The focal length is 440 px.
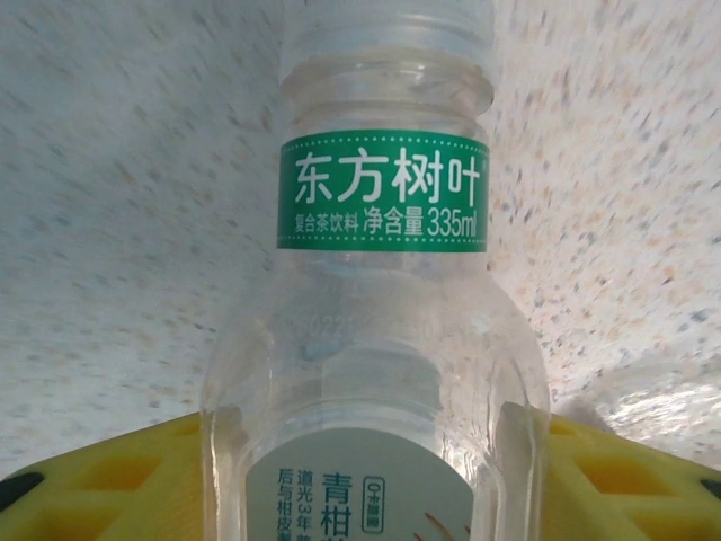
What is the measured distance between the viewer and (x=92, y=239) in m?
0.16

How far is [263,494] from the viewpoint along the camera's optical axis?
0.06 meters

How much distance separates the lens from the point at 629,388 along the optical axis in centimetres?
15.1

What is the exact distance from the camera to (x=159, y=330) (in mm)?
165

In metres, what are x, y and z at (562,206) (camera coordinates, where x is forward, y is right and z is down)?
(0.148, 0.068, -0.021)

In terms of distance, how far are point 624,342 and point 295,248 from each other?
0.415ft

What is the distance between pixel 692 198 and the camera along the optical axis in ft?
0.47

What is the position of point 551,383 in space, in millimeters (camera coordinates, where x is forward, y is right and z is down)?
(153, 67, 40)

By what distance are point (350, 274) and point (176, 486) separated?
1.61 inches

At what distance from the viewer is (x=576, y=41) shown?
14.2 cm

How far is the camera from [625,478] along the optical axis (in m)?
0.07

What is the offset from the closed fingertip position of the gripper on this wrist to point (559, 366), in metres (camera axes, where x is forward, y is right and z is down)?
(0.059, 0.068, 0.000)

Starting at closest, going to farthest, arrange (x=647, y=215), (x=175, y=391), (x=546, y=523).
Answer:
1. (x=546, y=523)
2. (x=647, y=215)
3. (x=175, y=391)

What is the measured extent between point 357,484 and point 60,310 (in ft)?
0.52

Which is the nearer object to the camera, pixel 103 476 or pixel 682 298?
pixel 103 476

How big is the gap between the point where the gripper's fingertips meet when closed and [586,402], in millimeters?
99

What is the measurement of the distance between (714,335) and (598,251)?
0.158 feet

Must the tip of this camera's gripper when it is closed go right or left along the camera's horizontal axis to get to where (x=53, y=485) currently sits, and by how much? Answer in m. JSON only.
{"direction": "left", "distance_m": 0.044}

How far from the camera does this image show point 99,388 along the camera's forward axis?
6.68 inches

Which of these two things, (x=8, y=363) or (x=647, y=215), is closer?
(x=647, y=215)

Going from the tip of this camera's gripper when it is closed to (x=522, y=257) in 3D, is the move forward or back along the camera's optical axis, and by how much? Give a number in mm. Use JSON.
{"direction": "forward", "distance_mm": 57}

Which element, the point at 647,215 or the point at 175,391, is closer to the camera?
the point at 647,215

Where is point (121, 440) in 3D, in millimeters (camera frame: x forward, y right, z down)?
(73, -40, 29)

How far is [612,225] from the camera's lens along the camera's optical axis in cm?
14.7

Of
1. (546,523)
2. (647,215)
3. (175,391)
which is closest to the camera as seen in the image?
(546,523)

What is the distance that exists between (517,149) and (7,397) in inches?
8.53

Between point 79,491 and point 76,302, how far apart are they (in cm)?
13.1
